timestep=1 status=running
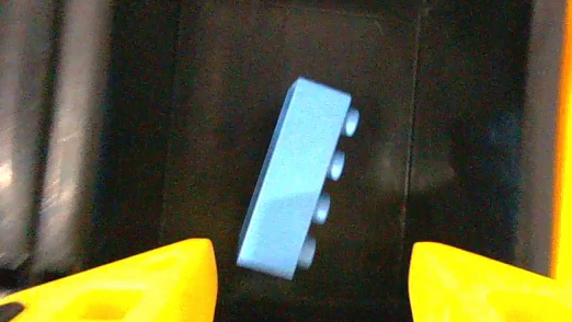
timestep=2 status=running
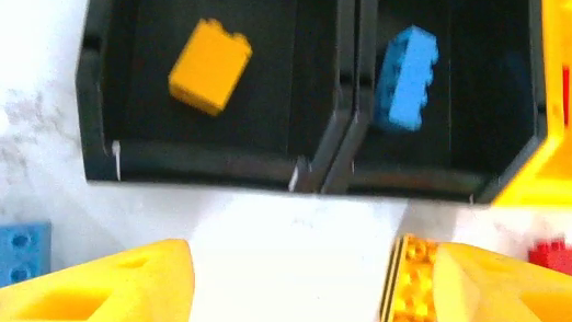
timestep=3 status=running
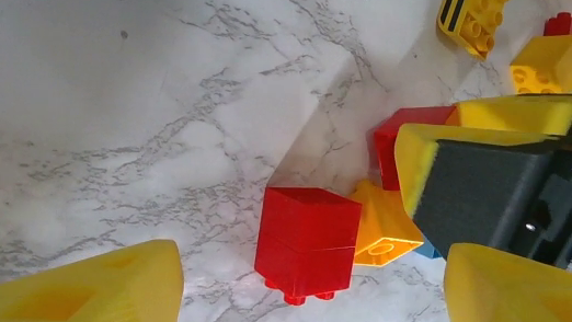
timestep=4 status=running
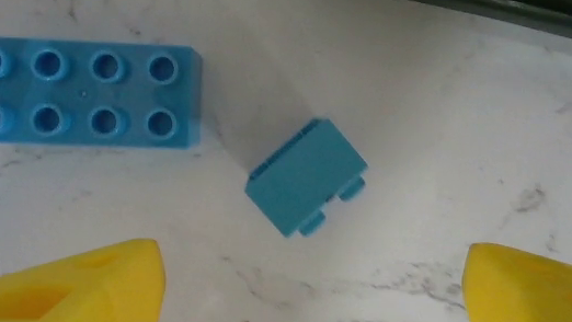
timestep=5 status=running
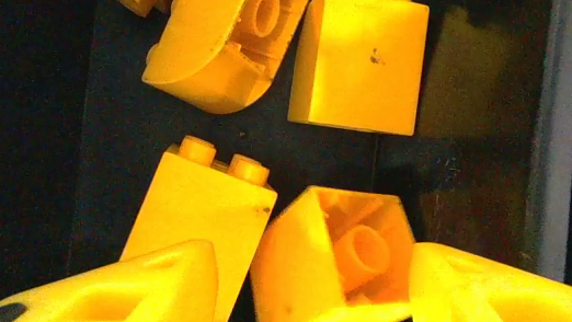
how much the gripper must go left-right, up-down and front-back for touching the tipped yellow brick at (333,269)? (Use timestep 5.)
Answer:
right by 0.5cm / down by 0.6cm / forward by 0.4cm
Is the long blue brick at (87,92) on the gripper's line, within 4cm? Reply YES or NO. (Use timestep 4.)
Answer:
NO
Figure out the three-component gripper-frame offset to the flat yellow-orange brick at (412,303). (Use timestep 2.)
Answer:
right by 6.0cm / down by 14.9cm / forward by 11.0cm
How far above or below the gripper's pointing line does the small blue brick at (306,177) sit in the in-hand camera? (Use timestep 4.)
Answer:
up by 0.1cm
